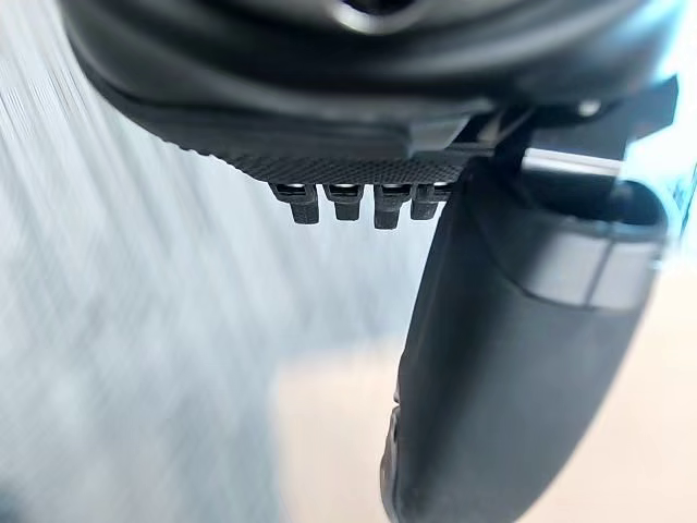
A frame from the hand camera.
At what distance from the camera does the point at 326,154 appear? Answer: It's 5.7 cm away.
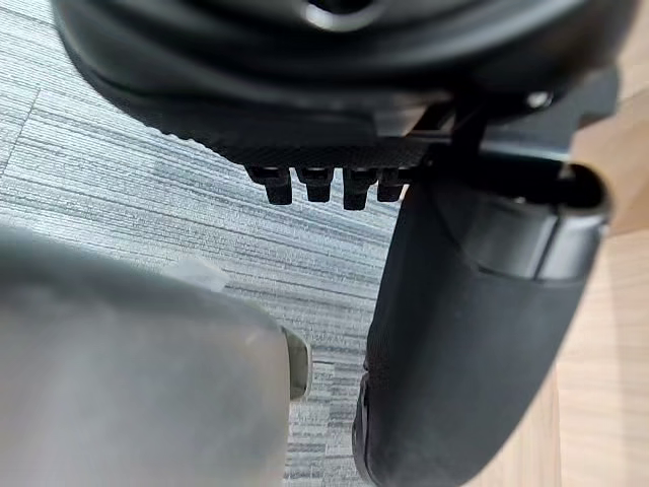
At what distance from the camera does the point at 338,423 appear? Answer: It's 48.9 cm away.
